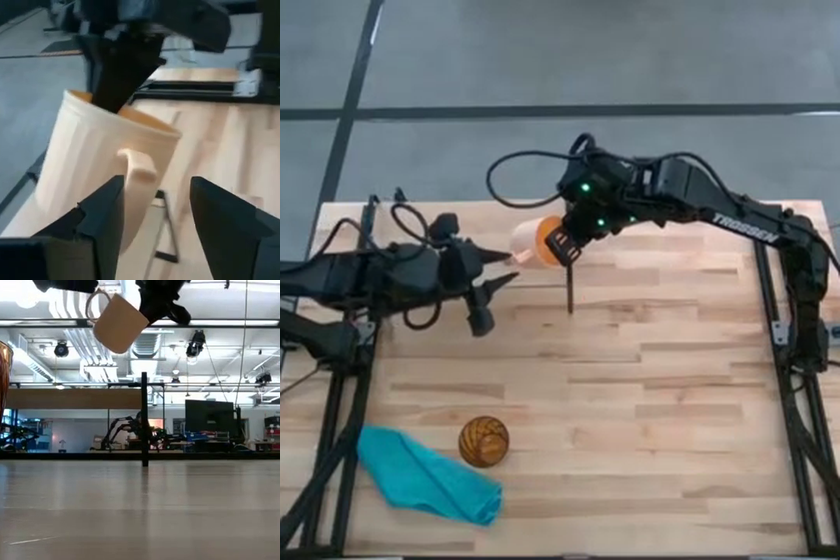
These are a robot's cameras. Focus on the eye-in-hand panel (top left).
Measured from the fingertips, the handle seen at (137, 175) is 37 millimetres away.
